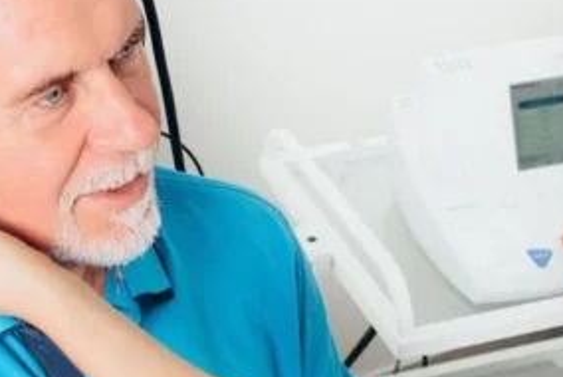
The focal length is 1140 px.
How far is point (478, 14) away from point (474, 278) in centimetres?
60

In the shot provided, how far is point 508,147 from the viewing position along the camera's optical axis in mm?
1337

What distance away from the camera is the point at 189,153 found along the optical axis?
5.46ft

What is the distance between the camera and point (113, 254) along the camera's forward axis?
96 centimetres

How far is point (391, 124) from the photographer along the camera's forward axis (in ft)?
4.43

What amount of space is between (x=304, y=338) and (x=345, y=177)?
1.15 feet

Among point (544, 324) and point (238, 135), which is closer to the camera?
point (544, 324)

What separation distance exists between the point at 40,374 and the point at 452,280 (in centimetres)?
50

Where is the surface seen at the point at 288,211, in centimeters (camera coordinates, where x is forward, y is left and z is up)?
(143, -1, -3)

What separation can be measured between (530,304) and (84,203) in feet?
1.75

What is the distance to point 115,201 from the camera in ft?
3.13

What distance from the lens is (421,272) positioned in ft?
4.33

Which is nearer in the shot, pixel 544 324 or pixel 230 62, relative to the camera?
pixel 544 324

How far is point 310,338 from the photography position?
3.91ft

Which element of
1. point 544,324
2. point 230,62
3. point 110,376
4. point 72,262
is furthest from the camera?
point 230,62

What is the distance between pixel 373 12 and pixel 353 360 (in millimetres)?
564

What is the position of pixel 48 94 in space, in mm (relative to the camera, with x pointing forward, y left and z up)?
(905, 181, 73)

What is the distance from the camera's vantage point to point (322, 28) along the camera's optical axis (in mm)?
1671

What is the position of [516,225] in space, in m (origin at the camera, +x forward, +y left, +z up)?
(1.31, -0.27, -0.04)

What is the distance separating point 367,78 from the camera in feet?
5.67

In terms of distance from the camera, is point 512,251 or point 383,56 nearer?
point 512,251

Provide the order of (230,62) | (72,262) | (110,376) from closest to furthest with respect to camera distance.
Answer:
(110,376) → (72,262) → (230,62)

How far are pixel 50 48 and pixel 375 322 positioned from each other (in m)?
0.51
